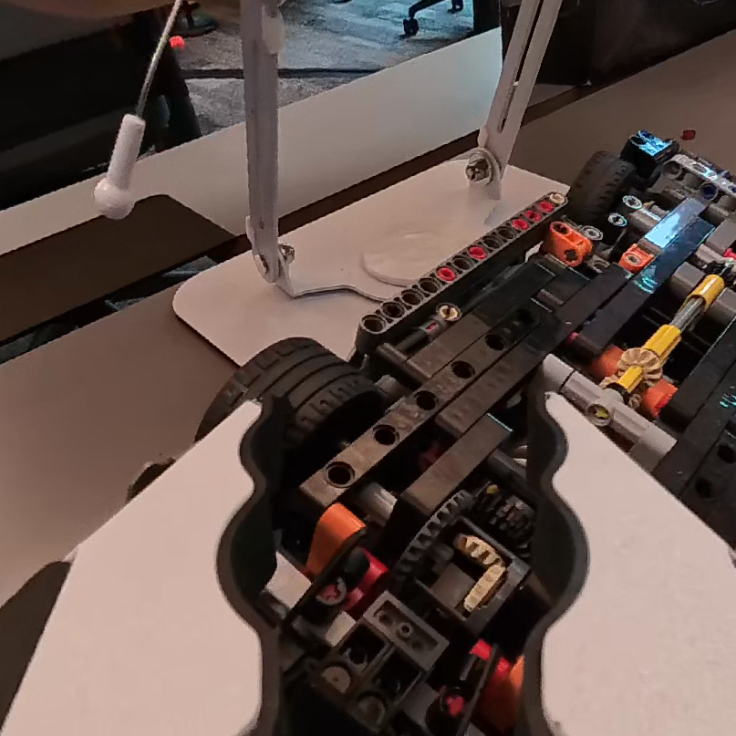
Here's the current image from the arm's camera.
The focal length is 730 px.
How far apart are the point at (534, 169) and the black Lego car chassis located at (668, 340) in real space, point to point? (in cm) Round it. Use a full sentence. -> The direct distance between the point at (534, 169) and the black Lego car chassis located at (668, 340) works out to 29 cm.
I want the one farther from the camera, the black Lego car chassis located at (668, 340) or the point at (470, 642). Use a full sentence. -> Of the black Lego car chassis located at (668, 340) and the point at (470, 642), the one farther from the camera is the black Lego car chassis located at (668, 340).
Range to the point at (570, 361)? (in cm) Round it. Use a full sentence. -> Relative to the camera, the point at (570, 361) sits at a depth of 20 cm.
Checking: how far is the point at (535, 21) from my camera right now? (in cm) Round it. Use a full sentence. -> The image puts the point at (535, 21) at a depth of 36 cm.
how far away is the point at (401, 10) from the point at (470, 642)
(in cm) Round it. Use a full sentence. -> distance from the point at (470, 642) to the point at (401, 10) is roughly 386 cm
